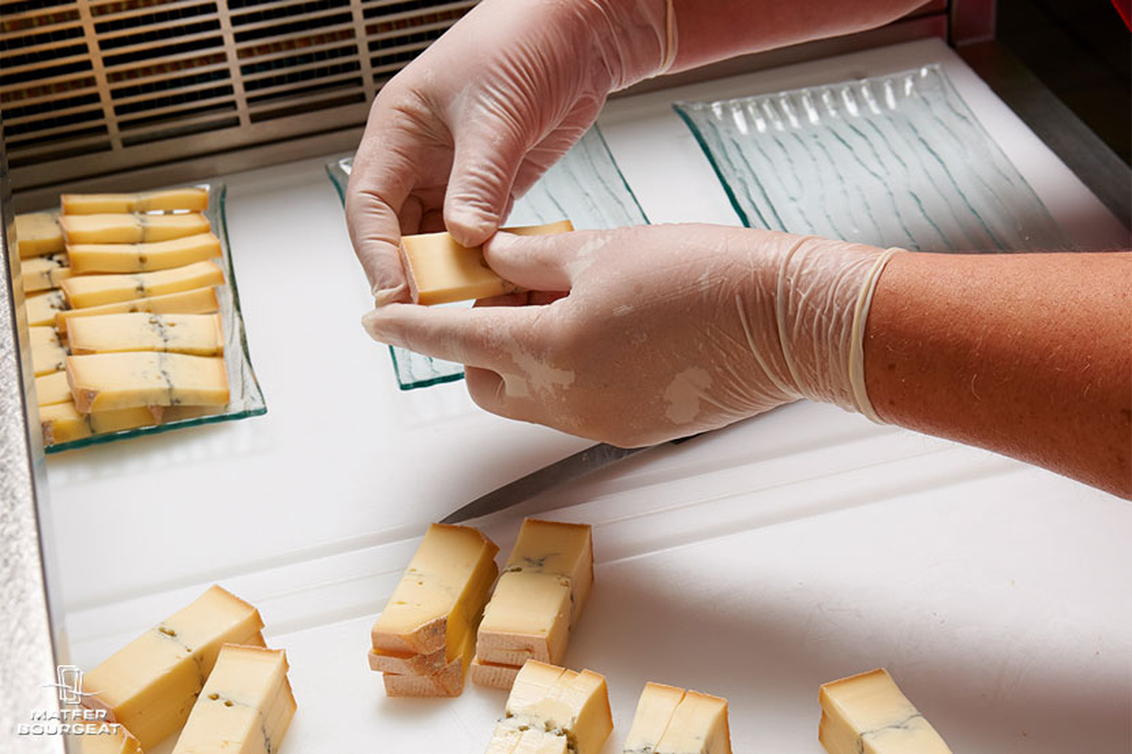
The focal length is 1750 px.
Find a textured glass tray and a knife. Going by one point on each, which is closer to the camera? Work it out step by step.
Textured glass tray: pixel (873, 167), depth ≈ 87.2 cm
Knife: pixel (547, 479), depth ≈ 71.5 cm
Comparison: 71.5 < 87.2
Answer: knife
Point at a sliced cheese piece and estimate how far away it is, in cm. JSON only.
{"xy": [169, 666], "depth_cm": 63.5}
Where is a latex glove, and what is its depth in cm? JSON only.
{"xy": [658, 327], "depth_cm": 66.3}
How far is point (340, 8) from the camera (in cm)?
84.9
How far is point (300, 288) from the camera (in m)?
0.82
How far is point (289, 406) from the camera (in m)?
0.76
